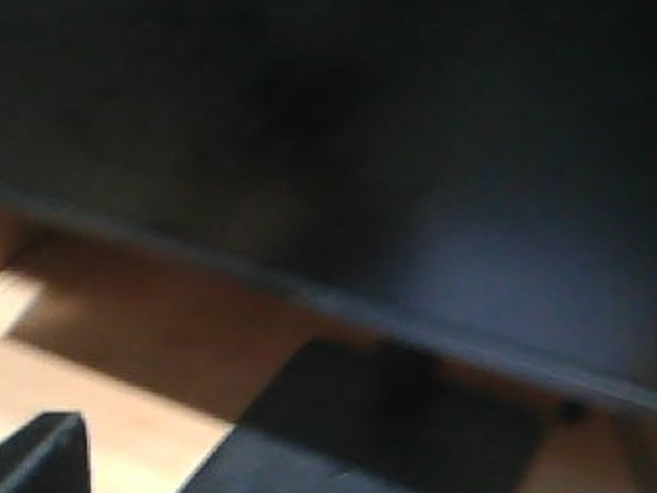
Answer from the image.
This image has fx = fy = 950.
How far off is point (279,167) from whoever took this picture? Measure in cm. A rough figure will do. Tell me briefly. Estimated at 42 centimeters.
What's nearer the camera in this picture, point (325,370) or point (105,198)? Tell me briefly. Point (105,198) is closer.
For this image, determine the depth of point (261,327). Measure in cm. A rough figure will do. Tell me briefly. Approximately 69 centimeters.
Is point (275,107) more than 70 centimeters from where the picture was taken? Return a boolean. False
